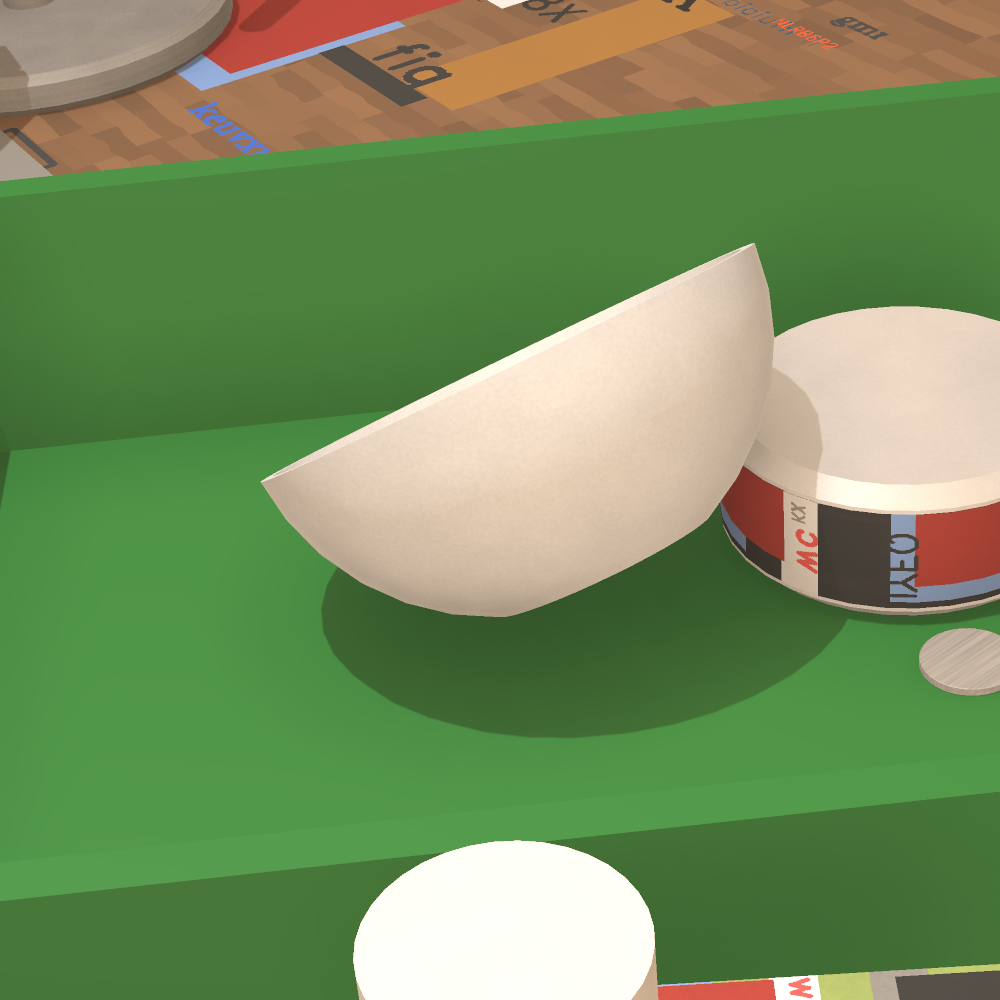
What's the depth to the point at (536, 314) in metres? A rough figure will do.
0.62 m
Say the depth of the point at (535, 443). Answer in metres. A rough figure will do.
0.47 m
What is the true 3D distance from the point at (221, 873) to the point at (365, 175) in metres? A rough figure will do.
0.25 m
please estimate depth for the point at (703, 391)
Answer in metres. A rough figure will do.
0.48 m
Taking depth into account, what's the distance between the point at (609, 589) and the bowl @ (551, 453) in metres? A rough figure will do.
0.09 m
